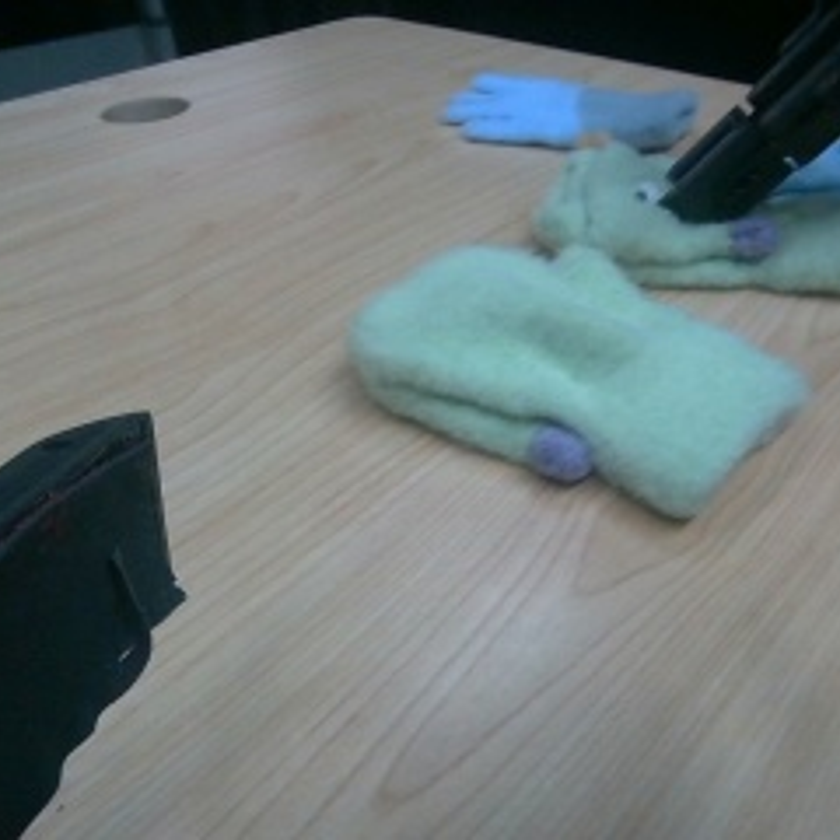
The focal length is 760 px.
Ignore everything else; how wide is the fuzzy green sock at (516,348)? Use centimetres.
Roughly 10.4 centimetres.
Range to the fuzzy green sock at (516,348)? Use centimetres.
Roughly 20.1 centimetres.
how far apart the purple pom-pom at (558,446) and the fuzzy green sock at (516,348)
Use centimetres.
Roughly 3.1 centimetres.
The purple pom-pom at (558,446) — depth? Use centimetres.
Roughly 18.5 centimetres.
